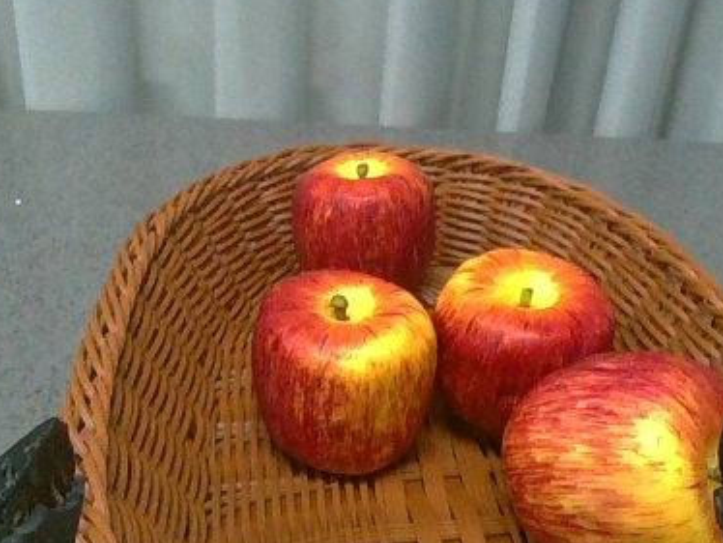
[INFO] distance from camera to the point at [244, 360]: 0.350 m
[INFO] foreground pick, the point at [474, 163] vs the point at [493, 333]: The point at [493, 333]
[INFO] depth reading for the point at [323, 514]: 0.272 m
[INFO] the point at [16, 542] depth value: 0.075 m
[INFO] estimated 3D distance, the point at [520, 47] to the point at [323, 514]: 0.476 m
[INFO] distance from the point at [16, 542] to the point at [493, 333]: 0.212 m
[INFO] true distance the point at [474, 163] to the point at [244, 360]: 0.164 m
